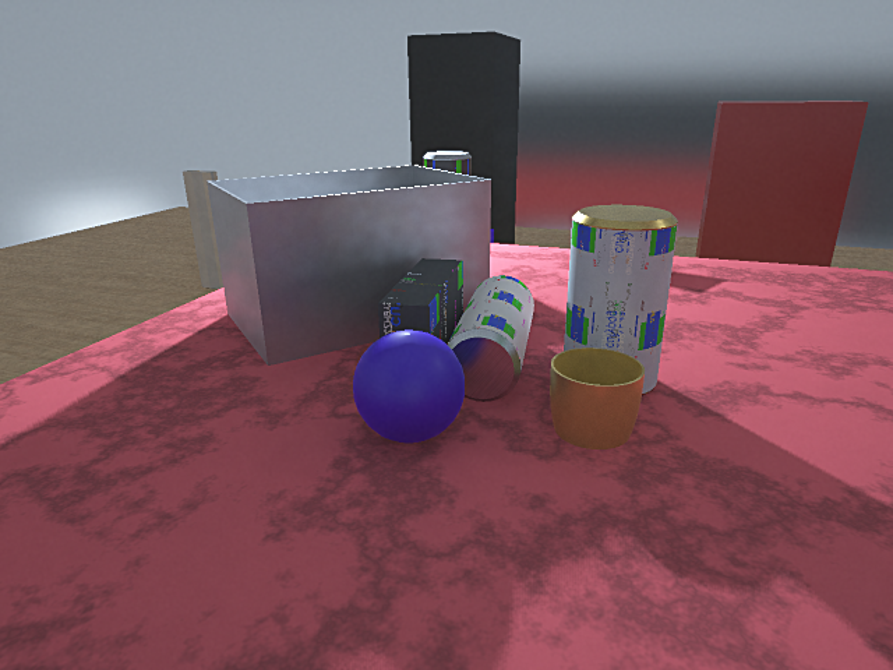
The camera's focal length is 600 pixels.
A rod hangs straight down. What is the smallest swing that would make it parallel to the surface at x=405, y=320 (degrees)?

0

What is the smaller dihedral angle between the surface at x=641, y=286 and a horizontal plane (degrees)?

90

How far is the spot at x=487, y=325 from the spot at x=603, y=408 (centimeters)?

9.6

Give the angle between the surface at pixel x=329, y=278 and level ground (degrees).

90

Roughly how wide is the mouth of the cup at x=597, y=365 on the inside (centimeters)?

5.2

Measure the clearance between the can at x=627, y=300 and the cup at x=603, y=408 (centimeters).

1.1

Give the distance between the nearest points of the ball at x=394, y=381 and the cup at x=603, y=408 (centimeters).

5.2

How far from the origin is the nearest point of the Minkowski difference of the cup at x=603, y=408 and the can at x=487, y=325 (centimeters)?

2.5

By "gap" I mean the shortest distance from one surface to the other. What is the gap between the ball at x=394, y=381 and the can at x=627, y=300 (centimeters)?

9.0

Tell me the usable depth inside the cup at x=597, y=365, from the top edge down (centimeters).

3.8

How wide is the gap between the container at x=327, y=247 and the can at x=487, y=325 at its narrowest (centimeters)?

2.5

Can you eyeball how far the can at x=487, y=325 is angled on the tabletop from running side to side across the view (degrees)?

78

